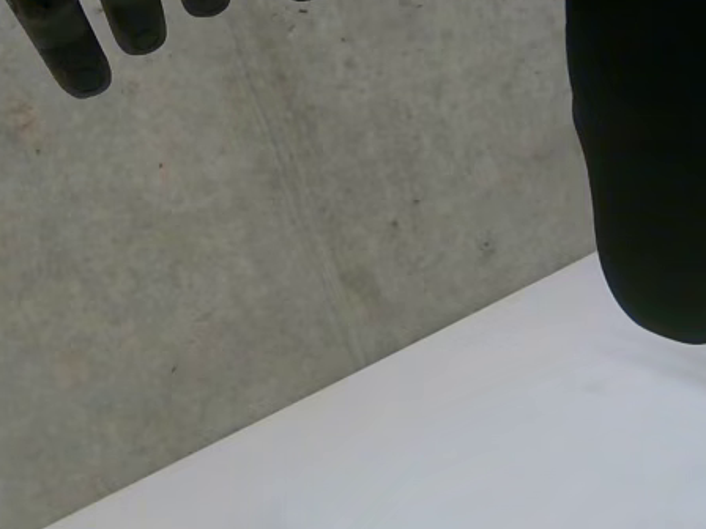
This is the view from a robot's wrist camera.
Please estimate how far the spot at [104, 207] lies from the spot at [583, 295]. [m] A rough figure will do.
Roughly 0.57 m in a straight line.

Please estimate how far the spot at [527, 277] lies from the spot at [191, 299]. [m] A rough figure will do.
Roughly 0.45 m in a straight line.

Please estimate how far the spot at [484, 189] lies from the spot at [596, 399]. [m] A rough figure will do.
Roughly 0.34 m in a straight line.

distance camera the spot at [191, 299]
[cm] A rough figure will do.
Depth: 69 cm.

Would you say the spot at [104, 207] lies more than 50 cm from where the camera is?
yes

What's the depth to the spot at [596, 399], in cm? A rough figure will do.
55 cm, roughly.

